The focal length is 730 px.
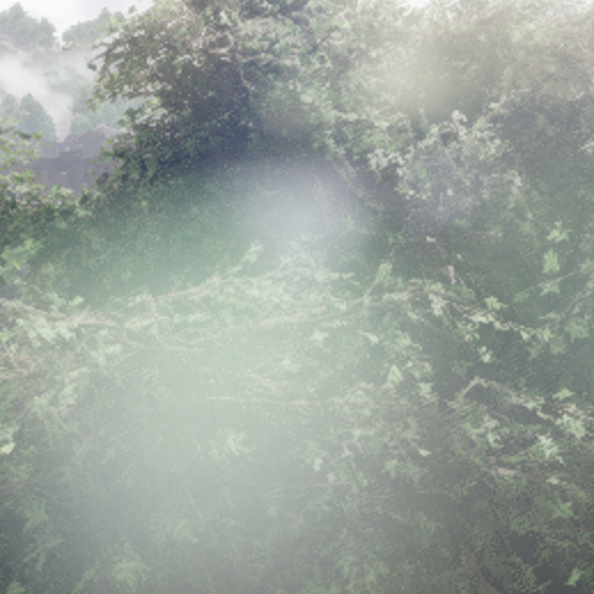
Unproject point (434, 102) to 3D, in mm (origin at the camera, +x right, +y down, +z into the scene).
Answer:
(1300, -1878, 6621)

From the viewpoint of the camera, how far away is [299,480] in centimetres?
254

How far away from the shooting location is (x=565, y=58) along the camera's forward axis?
15.6 ft

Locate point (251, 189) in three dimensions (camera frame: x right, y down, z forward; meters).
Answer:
(-0.24, -0.62, 3.98)

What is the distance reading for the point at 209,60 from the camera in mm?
4372

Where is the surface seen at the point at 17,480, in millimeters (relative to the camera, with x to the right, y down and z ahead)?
(-619, 376, 1838)

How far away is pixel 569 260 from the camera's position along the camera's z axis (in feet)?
14.6

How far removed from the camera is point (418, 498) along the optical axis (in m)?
2.45

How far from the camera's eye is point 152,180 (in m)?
3.71

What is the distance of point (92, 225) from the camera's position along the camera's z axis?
141 inches

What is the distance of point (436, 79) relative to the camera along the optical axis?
647 centimetres

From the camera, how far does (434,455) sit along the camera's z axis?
2525 millimetres

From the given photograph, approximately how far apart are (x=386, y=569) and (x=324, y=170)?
326 centimetres
